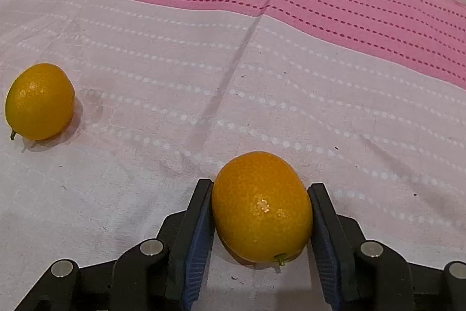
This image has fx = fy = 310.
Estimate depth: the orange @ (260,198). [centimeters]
9.6 centimeters

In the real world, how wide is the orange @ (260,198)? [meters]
0.034 meters

